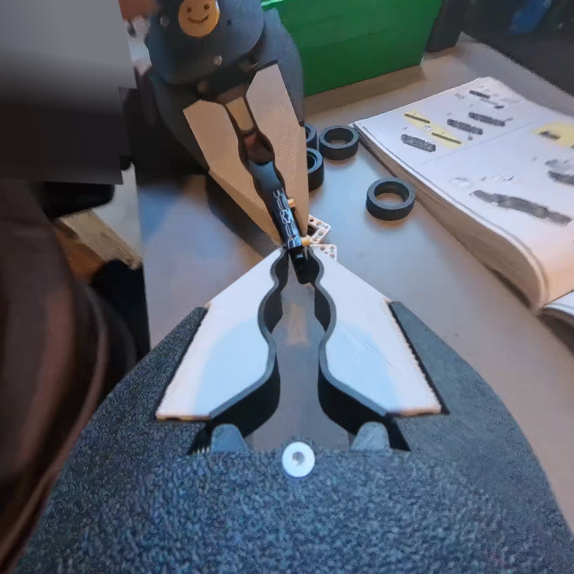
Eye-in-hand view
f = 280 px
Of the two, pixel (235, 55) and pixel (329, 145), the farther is pixel (329, 145).
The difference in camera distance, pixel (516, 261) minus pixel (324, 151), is -11.2 centimeters.
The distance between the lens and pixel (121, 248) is 103.6 centimeters.
